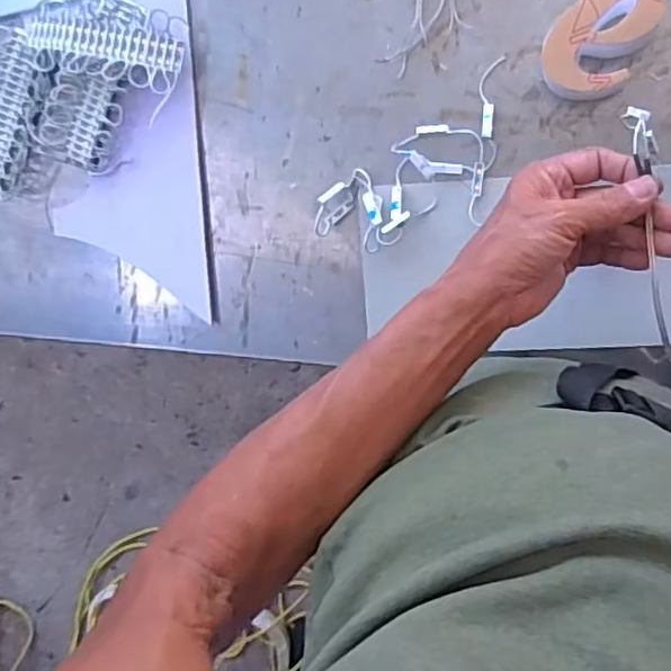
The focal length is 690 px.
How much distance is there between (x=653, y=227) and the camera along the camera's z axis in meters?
0.383

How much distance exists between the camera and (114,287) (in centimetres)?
63.4

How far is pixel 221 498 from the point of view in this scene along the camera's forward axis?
1.301 feet

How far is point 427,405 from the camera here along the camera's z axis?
41.3 cm

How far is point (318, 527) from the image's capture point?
413mm

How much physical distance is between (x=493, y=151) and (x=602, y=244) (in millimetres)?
134

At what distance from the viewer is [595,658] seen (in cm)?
28.5

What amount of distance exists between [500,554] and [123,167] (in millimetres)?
457

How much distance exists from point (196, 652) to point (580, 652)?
165mm

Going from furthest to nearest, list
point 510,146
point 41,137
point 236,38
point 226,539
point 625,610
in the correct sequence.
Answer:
point 41,137 > point 236,38 > point 510,146 > point 226,539 > point 625,610

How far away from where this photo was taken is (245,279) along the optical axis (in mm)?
600

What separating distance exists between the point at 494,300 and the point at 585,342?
0.139 meters

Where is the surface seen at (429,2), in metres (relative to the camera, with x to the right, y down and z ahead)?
(0.073, -0.262, 0.506)

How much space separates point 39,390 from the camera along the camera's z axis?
5.368 ft

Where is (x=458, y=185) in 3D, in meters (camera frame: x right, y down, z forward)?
(0.098, -0.120, 0.524)

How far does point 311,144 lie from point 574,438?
0.333 m

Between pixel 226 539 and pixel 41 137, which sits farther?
pixel 41 137

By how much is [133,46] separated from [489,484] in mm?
445

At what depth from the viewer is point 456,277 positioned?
0.391m

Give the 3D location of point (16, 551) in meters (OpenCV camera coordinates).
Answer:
(-0.673, 0.453, 1.715)

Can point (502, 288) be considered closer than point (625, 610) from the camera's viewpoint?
No

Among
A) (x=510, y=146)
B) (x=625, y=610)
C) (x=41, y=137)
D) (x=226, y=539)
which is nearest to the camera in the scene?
(x=625, y=610)

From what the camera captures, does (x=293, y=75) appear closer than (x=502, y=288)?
No
